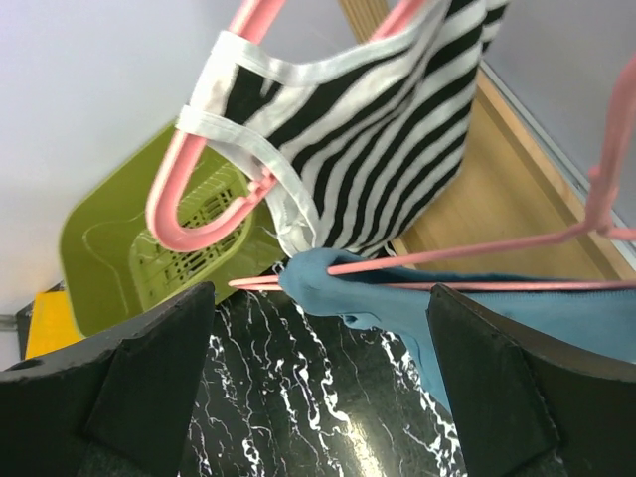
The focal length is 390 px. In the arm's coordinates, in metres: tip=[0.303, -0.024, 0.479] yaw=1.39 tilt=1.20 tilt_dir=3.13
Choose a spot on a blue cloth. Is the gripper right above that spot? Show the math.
Blue cloth: pixel (594, 322)
Spot straight below the gripper: (451, 341)
Offset right in the picture: about 0.117 m
Offset up in the picture: about -0.004 m
Picture right, in the arm's axes = (cos(yaw), sin(yaw)) = (cos(1.39), sin(1.39)) = (0.180, 0.984)
Picture up, in the arm's axes = (-sin(yaw), cos(yaw)) = (-0.984, 0.180)
Move = offset right * picture right + offset up * picture up = 0.117 * (0.180, 0.984) + (-0.004) * (-0.984, 0.180) = (0.025, 0.114) m
New position = tip + move = (0.303, -0.024) + (0.025, 0.114) = (0.328, 0.090) m
Distance to move = sqrt(0.025^2 + 0.114^2) = 0.117 m
Lined up (within 0.02 m)? 0.117 >= 0.02, so no
